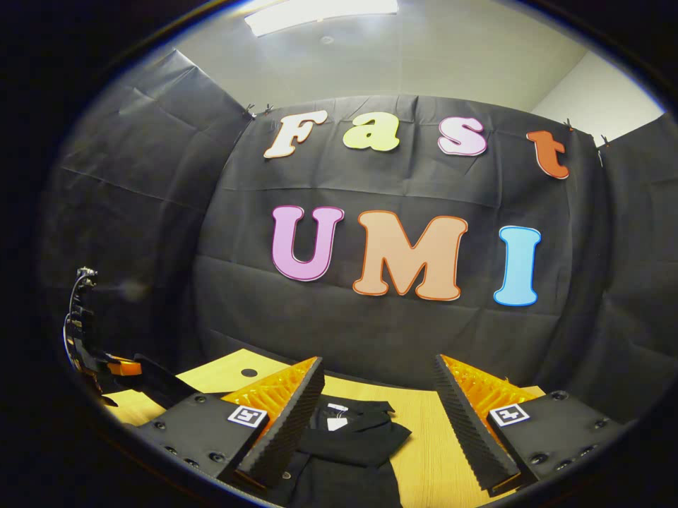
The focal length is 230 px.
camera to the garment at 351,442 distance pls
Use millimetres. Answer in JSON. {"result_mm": 328}
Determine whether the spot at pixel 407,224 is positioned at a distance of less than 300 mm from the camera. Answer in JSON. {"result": false}
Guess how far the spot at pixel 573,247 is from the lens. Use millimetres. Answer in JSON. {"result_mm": 511}
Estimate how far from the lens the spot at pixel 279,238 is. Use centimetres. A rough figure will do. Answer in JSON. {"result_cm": 85}
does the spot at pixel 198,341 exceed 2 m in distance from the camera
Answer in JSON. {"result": false}
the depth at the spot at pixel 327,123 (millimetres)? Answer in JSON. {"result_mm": 887}
